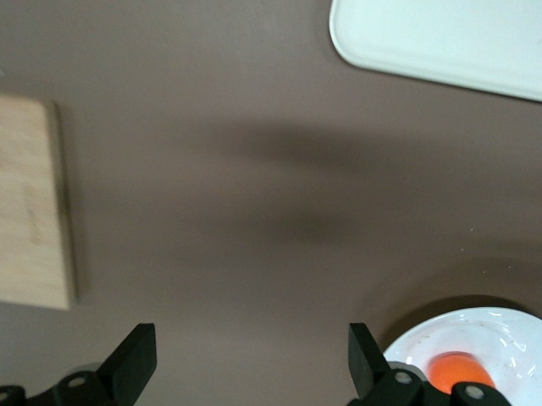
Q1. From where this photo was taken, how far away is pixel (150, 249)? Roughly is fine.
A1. I'd say 0.37 metres.

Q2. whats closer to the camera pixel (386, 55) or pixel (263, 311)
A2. It looks like pixel (386, 55) is nearer.

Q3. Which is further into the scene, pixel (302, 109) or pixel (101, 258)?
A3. Pixel (101, 258) lies farther out.

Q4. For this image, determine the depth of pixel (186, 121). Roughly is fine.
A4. Maybe 0.31 metres.

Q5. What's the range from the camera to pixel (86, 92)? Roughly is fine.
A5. Looks like 0.31 metres.

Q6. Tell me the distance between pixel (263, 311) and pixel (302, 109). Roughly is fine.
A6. About 0.24 metres apart.

